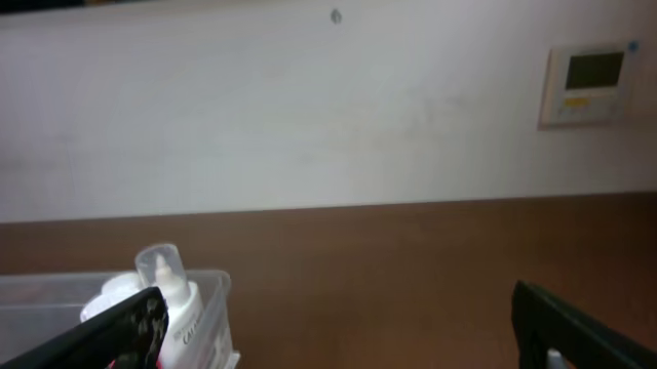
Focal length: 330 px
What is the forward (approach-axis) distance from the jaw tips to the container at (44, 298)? 16.6 cm
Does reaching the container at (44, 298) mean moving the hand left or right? left
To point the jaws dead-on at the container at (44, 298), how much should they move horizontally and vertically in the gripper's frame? left: 26.8 cm / down: 15.9 cm
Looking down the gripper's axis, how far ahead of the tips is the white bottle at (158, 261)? 13.3 cm
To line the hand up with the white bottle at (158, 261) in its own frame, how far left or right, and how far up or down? left: 12.8 cm / down: 8.9 cm
